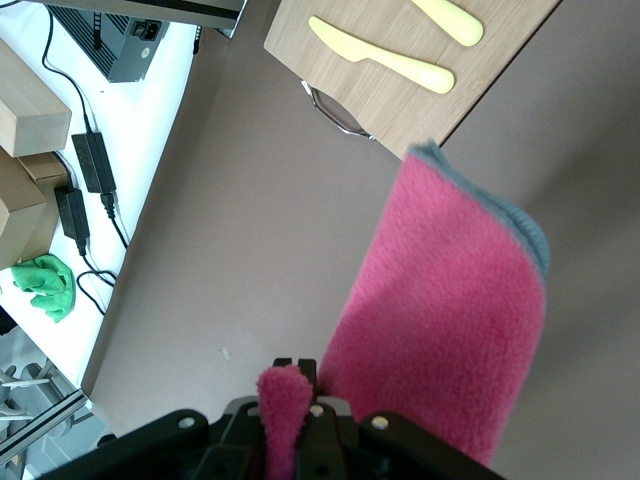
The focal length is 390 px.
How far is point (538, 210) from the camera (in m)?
0.40
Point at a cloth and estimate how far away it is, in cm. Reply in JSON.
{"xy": [43, 275], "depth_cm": 90.7}
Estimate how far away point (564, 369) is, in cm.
44.1
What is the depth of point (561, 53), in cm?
34.4
